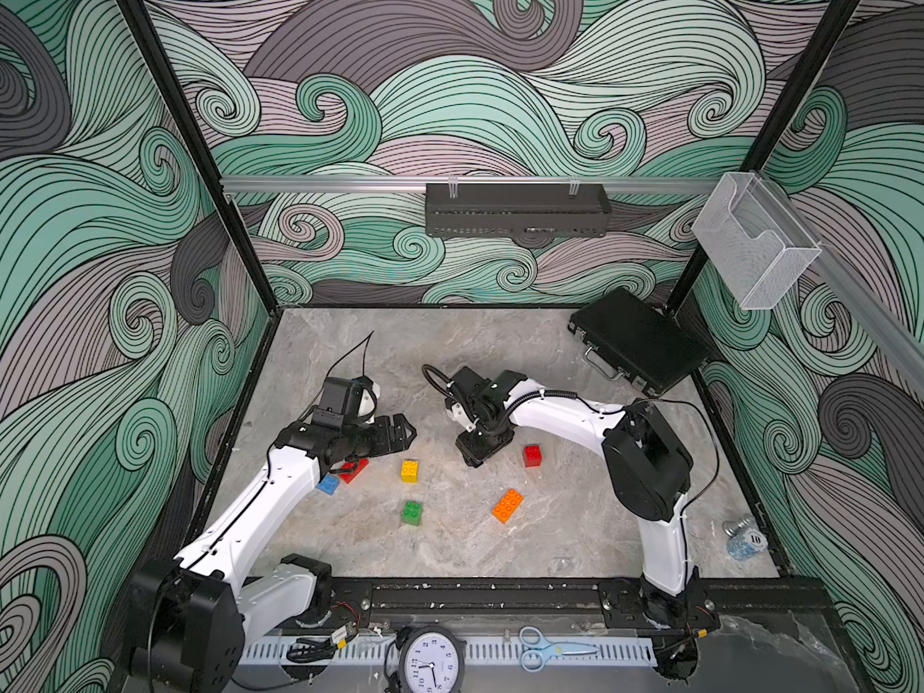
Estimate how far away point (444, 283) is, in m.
1.219
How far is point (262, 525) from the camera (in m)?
0.465
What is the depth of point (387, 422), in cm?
73.7
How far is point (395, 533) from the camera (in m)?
0.837
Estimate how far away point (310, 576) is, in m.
0.631
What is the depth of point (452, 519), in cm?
85.0
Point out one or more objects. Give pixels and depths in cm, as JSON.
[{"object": "green square lego brick", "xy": [412, 511], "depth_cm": 82.2}, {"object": "yellow square lego brick", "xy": [410, 470], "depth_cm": 88.0}]
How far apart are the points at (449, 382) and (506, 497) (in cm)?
29.5
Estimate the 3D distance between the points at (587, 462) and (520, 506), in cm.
18.8
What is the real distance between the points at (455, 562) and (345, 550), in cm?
21.3
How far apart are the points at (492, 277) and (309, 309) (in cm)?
54.6
